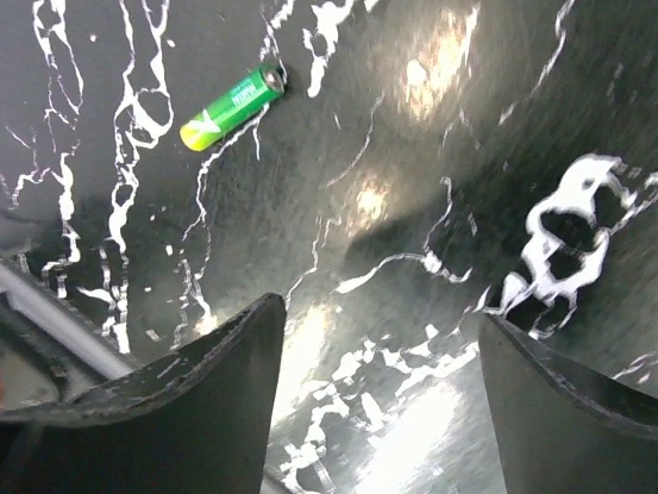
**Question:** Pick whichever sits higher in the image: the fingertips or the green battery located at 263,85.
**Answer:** the green battery located at 263,85

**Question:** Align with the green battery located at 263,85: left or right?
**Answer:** left

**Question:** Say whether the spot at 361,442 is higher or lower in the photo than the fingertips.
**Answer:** lower

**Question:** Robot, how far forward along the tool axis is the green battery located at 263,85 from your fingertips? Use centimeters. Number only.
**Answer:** 5.4

